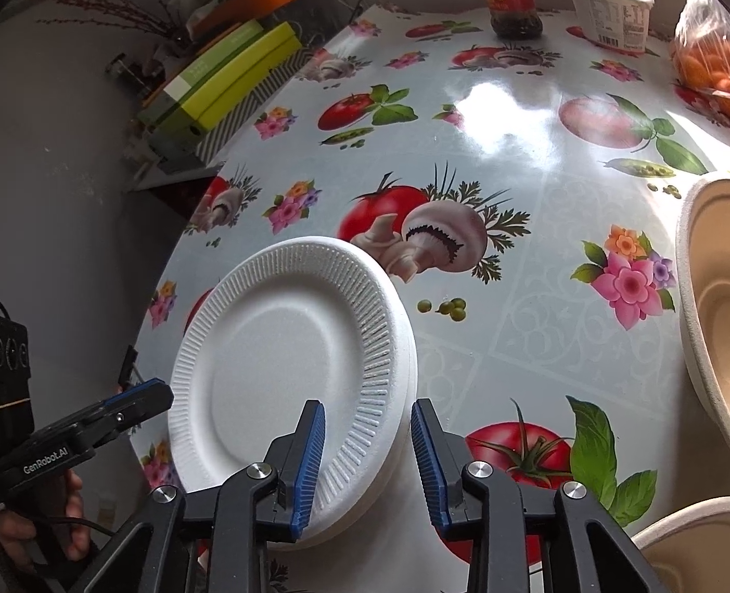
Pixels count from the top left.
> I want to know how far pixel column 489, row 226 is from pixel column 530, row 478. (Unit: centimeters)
approx 13.1 centimeters
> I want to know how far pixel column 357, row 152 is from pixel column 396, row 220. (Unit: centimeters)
approx 9.7 centimeters
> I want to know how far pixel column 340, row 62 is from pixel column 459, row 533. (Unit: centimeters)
approx 51.6 centimeters
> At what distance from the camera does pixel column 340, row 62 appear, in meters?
Somewhere near 0.377 meters.
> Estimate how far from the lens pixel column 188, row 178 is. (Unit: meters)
0.506 meters or so.
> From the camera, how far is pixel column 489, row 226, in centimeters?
Maybe 16.8 centimeters.
